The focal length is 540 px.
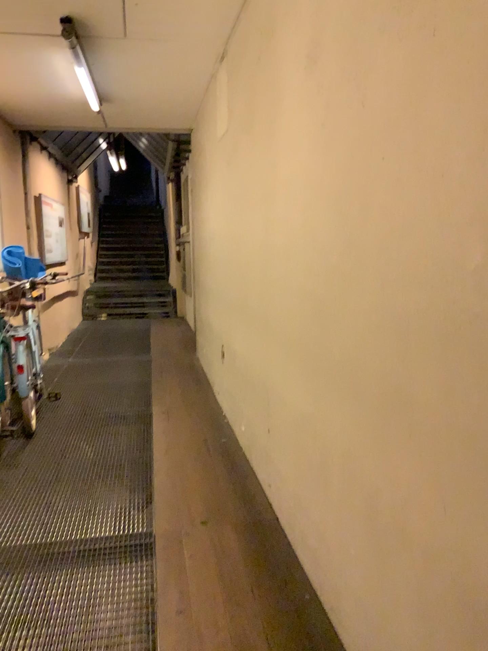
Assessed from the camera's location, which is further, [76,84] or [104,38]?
[76,84]

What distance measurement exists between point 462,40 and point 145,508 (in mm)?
2505

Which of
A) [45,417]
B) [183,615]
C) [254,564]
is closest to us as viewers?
[183,615]

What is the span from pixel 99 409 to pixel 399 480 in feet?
11.8

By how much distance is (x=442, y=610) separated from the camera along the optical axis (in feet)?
3.76

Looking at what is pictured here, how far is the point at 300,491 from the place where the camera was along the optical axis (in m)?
2.16

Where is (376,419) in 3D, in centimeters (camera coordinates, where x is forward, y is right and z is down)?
(145, 36, 27)

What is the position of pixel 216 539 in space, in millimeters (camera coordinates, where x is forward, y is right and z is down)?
(2465, -123, 1006)

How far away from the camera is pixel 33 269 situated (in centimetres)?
475

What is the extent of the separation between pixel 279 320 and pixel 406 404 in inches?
44.4

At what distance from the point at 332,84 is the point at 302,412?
45.8 inches

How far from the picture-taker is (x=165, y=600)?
2051 millimetres

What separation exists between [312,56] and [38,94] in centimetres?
297

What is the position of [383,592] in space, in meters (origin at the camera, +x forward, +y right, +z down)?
(1.43, 0.37, 0.73)

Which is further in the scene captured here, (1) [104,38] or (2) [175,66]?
(2) [175,66]

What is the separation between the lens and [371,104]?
56.2 inches

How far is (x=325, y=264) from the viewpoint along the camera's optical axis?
71.4 inches

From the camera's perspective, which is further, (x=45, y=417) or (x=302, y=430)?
(x=45, y=417)

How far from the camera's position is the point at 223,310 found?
3.88m

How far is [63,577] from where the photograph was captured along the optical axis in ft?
7.25

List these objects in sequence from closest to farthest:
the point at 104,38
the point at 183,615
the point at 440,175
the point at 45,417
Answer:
the point at 440,175, the point at 183,615, the point at 104,38, the point at 45,417

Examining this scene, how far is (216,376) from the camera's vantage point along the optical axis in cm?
452

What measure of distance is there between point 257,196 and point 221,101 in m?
1.47
